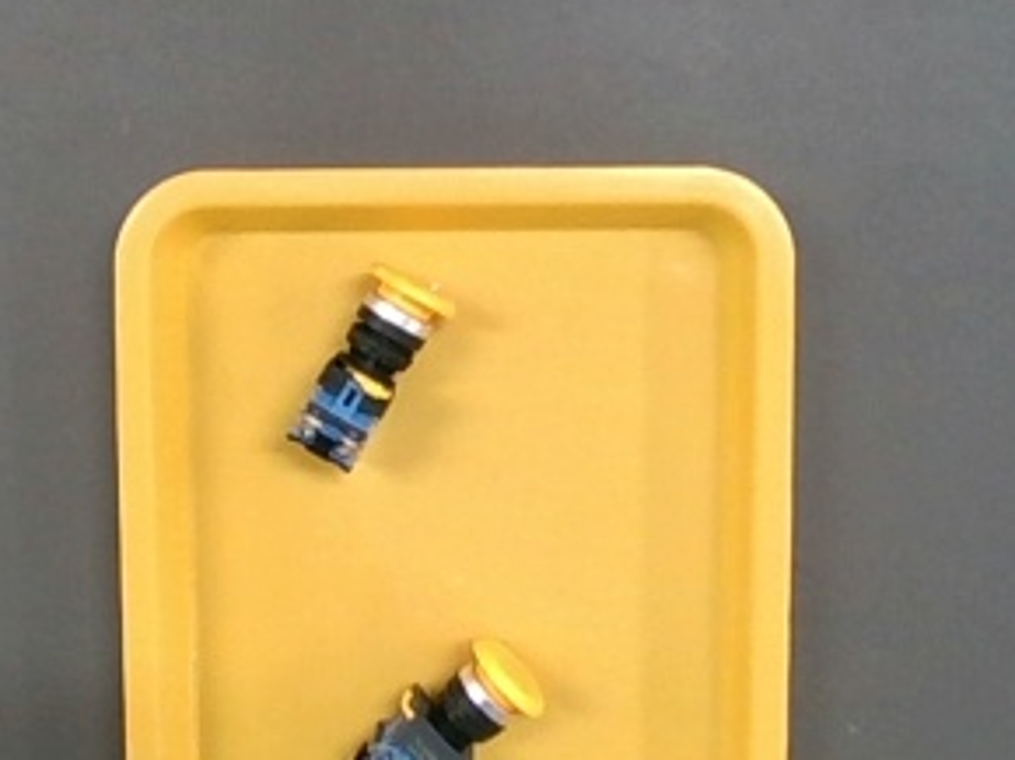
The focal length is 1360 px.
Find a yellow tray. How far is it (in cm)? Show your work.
Location: (572, 492)
Opposite edges: (124, 583), (789, 583)
Apparent size = 789 - 124 = 665 px
Physical size ~ 26.8 cm
Depth = focal length * physical size / apparent size = 1360 * 26.8 / 665 = 54.8 cm
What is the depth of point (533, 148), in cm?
55.4
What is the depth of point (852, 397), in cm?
55.4
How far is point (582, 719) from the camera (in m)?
0.57
